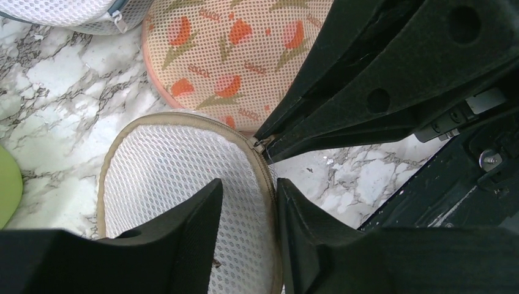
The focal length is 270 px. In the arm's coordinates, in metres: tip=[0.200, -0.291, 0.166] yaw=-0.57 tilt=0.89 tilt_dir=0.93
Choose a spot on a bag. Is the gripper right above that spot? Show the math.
Bag: at (178, 166)
Spot straight below the gripper: (249, 183)
Gap right in the picture: about -0.041 m
Gap up in the picture: about 0.010 m
Picture right, in the arm's axes = (cos(yaw), sin(yaw)) = (cos(-0.57), sin(-0.57)) = (0.842, -0.540)
Picture up, in the arm's axes = (-sin(yaw), cos(yaw)) = (0.540, 0.842)
Move = gap right * picture right + gap up * picture up = -0.041 * (0.842, -0.540) + 0.010 * (0.540, 0.842) = (-0.029, 0.031) m
New position = tip + move = (0.200, -0.291) + (-0.029, 0.031) = (0.171, -0.260) m
Distance to move = sqrt((-0.029)^2 + 0.031^2) = 0.042 m
Lined up (within 0.02 m)? 0.042 >= 0.02, so no
